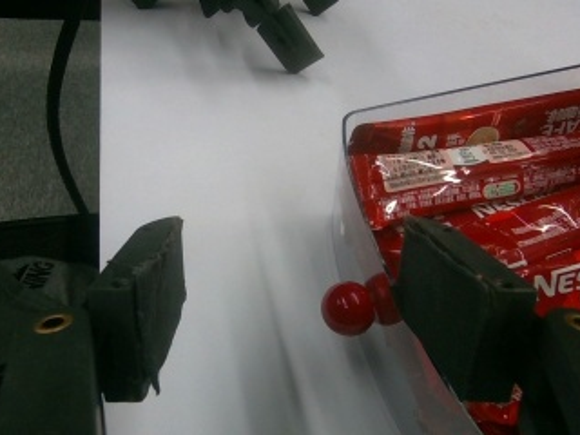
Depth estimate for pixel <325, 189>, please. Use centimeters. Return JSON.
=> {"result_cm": 20.3}
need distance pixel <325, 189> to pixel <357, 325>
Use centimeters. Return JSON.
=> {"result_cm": 9.2}
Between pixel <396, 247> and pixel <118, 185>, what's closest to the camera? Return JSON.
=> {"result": "pixel <396, 247>"}
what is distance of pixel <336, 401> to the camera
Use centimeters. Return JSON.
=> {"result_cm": 14.2}
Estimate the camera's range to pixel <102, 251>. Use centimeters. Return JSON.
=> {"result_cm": 16.1}
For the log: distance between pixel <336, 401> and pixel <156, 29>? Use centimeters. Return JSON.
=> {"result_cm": 25.6}
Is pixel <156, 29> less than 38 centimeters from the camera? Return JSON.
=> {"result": true}
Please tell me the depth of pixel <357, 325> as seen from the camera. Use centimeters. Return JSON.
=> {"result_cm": 12.5}
